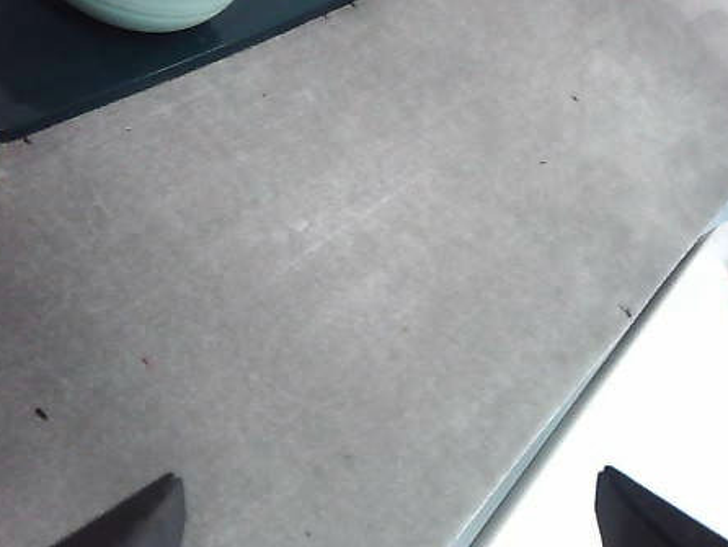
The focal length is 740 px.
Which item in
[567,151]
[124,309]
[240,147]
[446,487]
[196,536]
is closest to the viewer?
[196,536]

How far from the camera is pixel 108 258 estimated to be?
32.2 cm

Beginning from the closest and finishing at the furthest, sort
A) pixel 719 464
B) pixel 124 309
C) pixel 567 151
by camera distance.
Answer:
pixel 124 309, pixel 719 464, pixel 567 151

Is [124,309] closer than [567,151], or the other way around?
[124,309]

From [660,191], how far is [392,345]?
256mm

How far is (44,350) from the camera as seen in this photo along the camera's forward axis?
0.294 meters

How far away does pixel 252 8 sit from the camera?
418 millimetres

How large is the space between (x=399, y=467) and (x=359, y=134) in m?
0.186

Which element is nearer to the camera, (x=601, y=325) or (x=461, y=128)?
(x=601, y=325)

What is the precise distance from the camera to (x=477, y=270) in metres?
0.406

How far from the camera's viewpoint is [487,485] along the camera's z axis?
13.61 inches

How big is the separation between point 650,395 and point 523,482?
108mm

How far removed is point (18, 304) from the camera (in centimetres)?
29.9

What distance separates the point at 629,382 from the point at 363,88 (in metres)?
0.227

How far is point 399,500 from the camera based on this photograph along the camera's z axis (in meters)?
0.325

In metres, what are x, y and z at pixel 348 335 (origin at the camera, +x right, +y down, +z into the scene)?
(-0.007, 0.030, 0.354)

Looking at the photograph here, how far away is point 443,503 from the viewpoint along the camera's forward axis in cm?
33.3

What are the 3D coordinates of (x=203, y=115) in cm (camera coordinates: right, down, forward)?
(-8.0, -7.9, 37.8)

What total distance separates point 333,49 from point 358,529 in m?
0.270

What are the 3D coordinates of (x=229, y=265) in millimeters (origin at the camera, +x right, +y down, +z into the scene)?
(-62, -4, 345)

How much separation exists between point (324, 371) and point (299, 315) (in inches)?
1.14

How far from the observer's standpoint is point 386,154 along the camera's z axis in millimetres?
417

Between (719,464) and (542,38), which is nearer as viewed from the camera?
(719,464)
